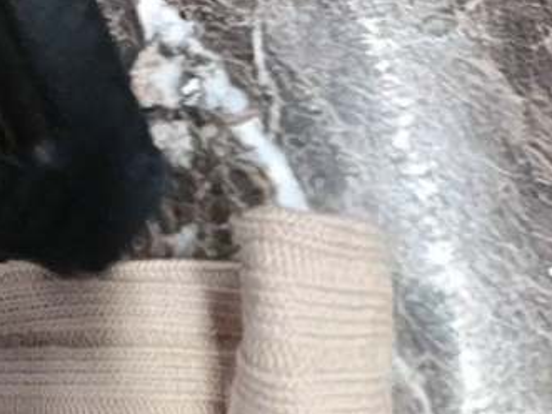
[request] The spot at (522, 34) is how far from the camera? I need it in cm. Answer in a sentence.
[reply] From where the picture was taken, the spot at (522, 34) is about 11.8 cm away.
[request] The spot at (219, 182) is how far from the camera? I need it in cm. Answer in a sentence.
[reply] From where the picture was taken, the spot at (219, 182) is about 11.0 cm away.
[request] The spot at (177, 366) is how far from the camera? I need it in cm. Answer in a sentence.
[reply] From where the picture was taken, the spot at (177, 366) is about 8.9 cm away.
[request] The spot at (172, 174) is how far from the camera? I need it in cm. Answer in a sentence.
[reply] From where the picture was taken, the spot at (172, 174) is about 11.0 cm away.
